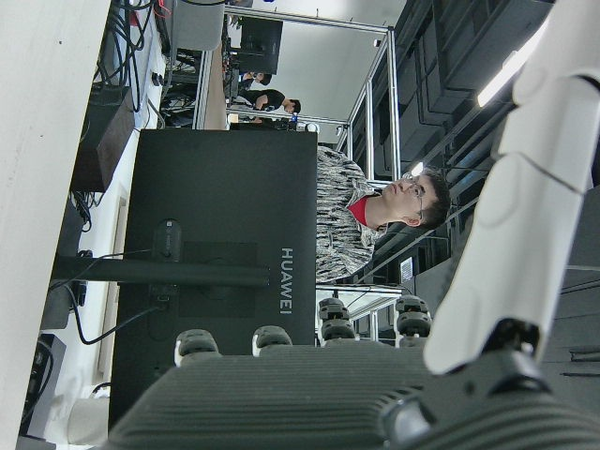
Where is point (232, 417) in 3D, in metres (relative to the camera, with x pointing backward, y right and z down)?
(-0.096, -0.015, 0.042)

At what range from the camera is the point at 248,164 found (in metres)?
0.75

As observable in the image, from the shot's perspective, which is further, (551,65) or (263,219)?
(263,219)

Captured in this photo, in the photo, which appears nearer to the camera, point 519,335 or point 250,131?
point 519,335

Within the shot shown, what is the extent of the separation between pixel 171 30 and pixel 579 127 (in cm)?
137.3

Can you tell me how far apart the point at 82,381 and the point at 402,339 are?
0.80m

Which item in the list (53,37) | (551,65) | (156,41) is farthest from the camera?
(156,41)

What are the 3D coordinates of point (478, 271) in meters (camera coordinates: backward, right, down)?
(-0.104, 0.042, 0.010)

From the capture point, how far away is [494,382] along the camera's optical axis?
8.6 centimetres

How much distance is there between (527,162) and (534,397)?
0.184 ft

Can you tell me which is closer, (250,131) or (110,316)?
(250,131)

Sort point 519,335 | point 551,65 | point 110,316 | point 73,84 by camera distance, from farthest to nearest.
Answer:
point 110,316 > point 73,84 > point 551,65 > point 519,335

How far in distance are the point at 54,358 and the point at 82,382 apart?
0.22m

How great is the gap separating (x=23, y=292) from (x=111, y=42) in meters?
0.51

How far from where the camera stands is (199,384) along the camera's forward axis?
0.10 metres

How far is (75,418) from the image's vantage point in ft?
2.54

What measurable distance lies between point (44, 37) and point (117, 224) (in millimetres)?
580

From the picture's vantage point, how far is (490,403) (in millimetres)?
84

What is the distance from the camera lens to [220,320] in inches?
26.91

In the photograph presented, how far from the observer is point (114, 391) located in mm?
662

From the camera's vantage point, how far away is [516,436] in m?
0.08

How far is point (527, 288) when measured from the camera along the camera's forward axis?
97 millimetres

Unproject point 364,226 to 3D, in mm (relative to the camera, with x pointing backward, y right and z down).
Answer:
(-1745, 253, -7)
